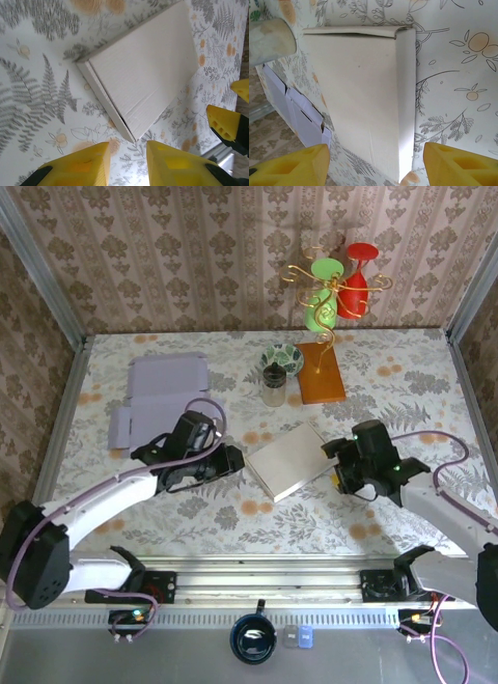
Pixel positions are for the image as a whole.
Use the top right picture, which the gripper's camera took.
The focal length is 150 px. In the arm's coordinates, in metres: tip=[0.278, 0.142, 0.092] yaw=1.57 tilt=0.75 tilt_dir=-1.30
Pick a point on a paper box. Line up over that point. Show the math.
Paper box: pixel (362, 100)
Spot straight below the gripper: (432, 92)
Error right in the image ≈ -0.061 m
Error up in the image ≈ -0.021 m
Image right, in the arm's axes = (cos(yaw), sin(yaw)) = (cos(1.57), sin(1.57)) = (0.001, 1.000)
Image up, in the arm's axes = (-sin(yaw), cos(yaw)) = (-1.000, 0.001)
Move = error right * image right + error up * image up = -0.061 * (0.001, 1.000) + (-0.021) * (-1.000, 0.001) = (0.021, -0.061) m
New position = tip + move = (0.278, 0.142) + (0.021, -0.061) = (0.299, 0.081) m
Length of the move = sqrt(0.021^2 + (-0.061)^2) = 0.065 m
Lined up before the move (within 0.02 m)? 0.065 >= 0.02, so no
